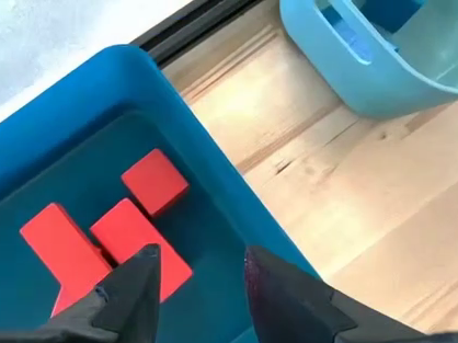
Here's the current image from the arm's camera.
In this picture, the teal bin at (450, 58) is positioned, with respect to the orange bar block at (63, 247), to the right.
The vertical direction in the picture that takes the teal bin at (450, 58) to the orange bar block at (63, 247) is down.
